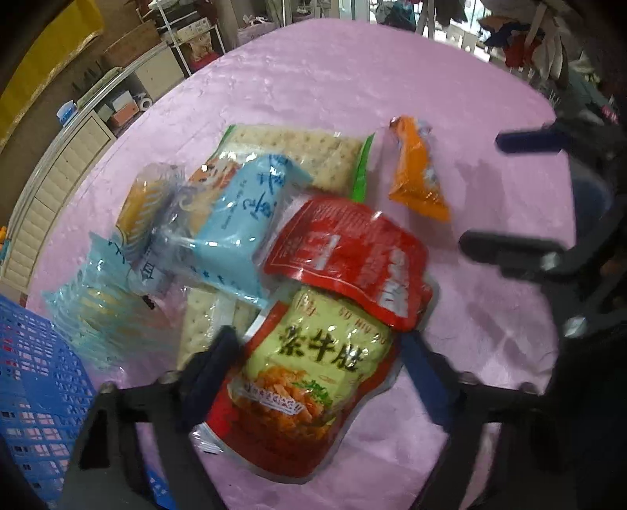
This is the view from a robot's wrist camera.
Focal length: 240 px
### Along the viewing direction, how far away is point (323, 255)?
10.5 cm

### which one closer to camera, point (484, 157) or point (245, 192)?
point (245, 192)

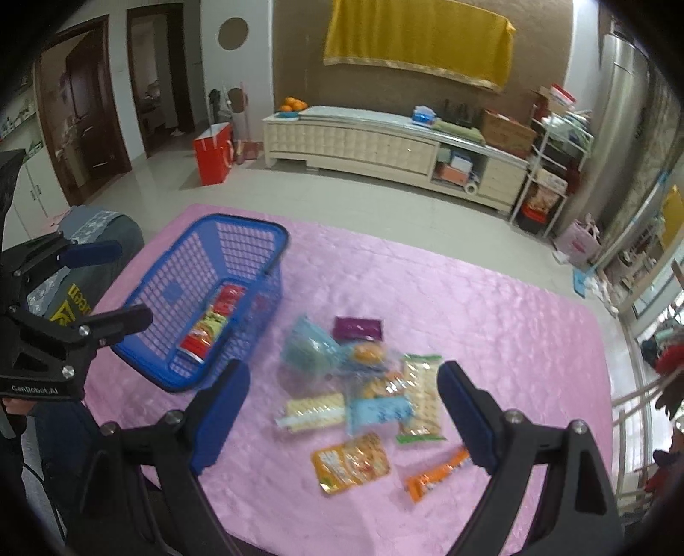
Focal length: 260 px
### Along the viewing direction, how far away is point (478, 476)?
26.1 cm

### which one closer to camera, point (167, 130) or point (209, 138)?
point (209, 138)

